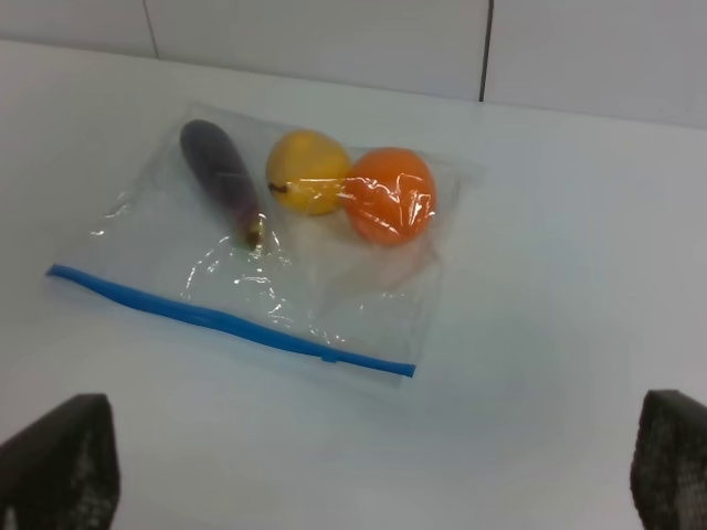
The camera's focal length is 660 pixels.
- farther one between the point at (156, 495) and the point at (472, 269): the point at (472, 269)
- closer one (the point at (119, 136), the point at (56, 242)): the point at (56, 242)
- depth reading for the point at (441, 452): 415mm
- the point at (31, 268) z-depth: 545mm
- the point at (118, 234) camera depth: 571mm
